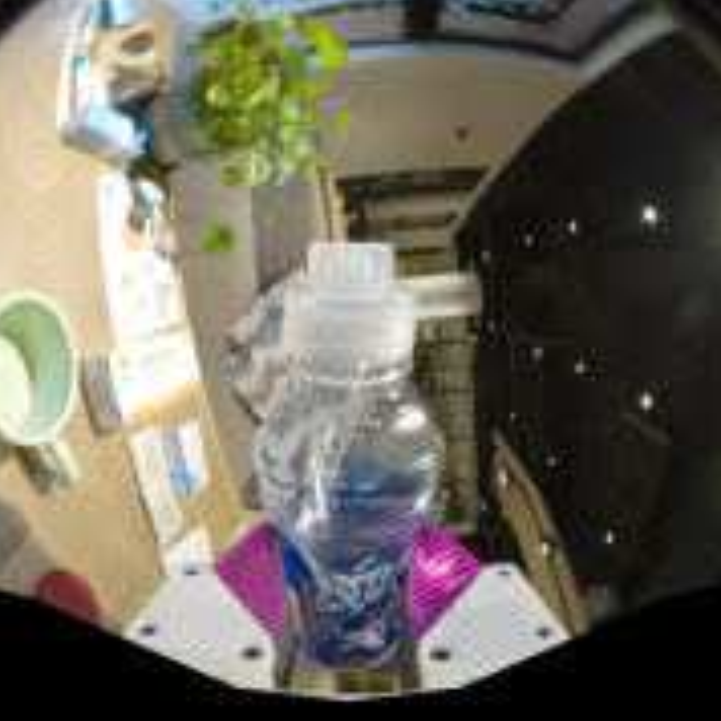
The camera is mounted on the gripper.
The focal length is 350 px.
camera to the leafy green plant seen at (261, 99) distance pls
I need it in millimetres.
about 310 mm
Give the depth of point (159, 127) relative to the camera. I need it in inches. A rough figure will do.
about 12 in
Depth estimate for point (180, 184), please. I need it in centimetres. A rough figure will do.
about 81 cm
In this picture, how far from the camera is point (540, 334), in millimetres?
about 3900 mm
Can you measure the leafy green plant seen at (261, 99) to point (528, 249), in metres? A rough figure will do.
about 4.30 m
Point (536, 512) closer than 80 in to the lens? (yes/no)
no
